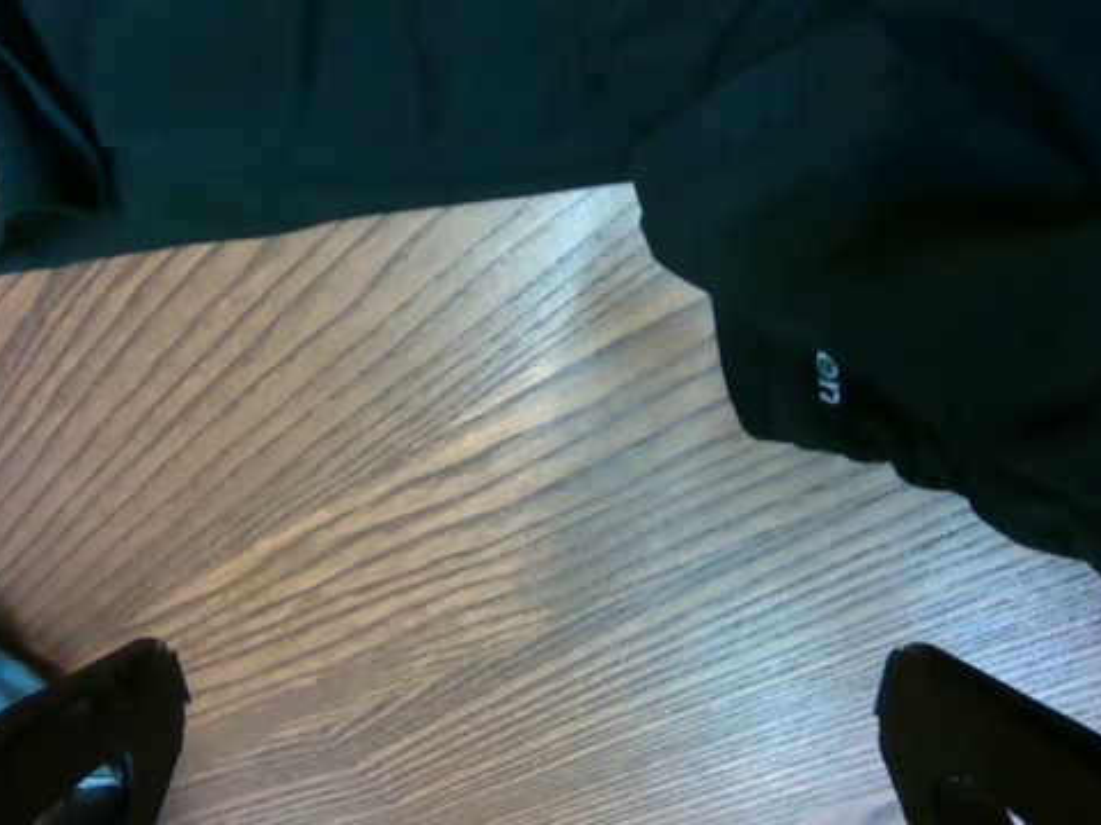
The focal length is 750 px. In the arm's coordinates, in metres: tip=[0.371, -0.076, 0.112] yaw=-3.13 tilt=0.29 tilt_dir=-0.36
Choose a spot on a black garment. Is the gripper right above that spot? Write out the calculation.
Black garment: at (953, 179)
Spot straight below the gripper: (651, 400)
Gap right in the picture ≈ 0.057 m
Gap up in the picture ≈ 0.060 m
Picture right, in the arm's axes = (cos(yaw), sin(yaw)) = (cos(-3.13), sin(-3.13)) = (-1.000, -0.012)
Picture up, in the arm's axes = (-sin(yaw), cos(yaw)) = (0.012, -1.000)
Move = gap right × picture right + gap up × picture up = 0.057 × (-1.000, -0.012) + 0.060 × (0.012, -1.000) = (-0.056, -0.061) m
New position = tip + move = (0.371, -0.076) + (-0.056, -0.061) = (0.315, -0.137) m
Distance to move = √((-0.056)² + (-0.061)²) = 0.083 m
Lined up (within 0.02 m)? 0.083 ≥ 0.02, so no
